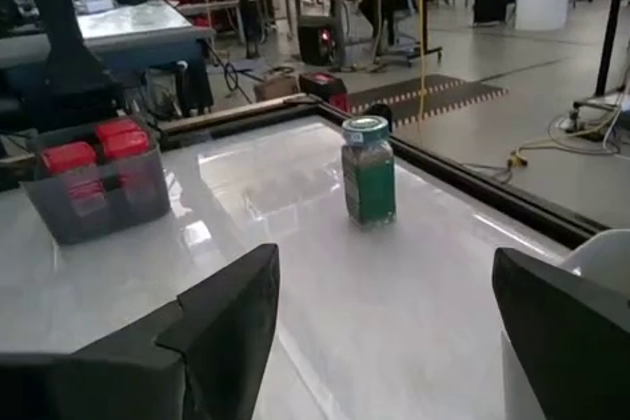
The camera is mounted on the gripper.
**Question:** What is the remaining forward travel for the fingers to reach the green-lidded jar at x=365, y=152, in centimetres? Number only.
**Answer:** 31.7

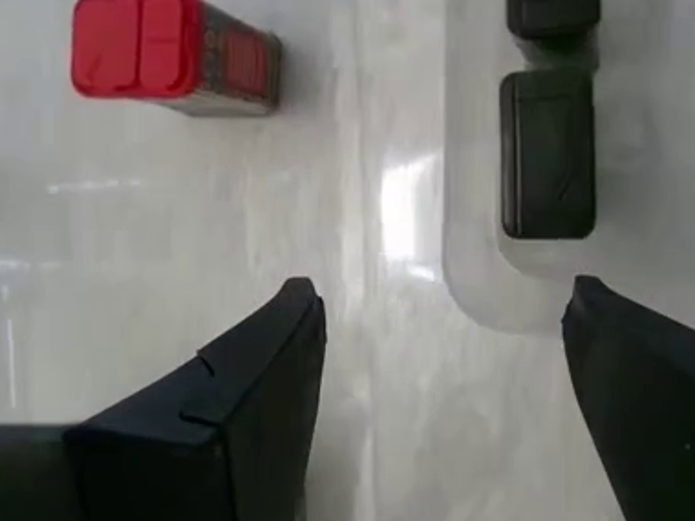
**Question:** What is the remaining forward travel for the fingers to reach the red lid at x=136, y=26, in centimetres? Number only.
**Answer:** 14.0

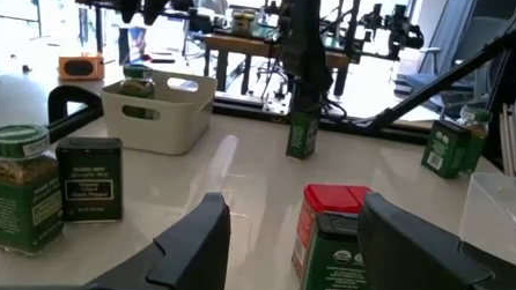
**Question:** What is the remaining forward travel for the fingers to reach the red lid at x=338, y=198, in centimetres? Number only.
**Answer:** 19.4

